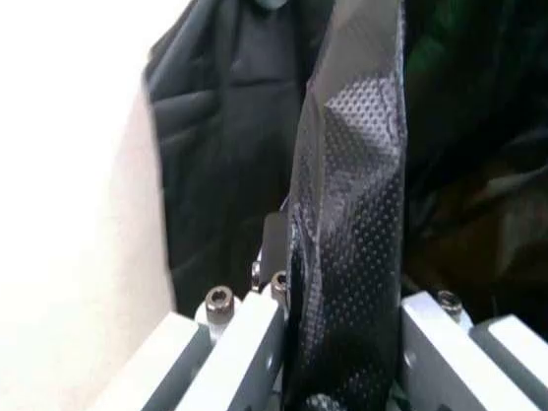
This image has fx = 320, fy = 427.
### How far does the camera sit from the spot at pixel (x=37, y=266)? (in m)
0.332 m.

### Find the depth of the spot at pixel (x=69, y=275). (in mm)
344 mm.

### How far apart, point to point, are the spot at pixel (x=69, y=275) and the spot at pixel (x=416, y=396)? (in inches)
14.5 in.

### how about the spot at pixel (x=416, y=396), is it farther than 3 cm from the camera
Yes.

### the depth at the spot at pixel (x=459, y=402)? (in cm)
6.3 cm.

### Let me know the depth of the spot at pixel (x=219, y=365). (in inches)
2.7 in.

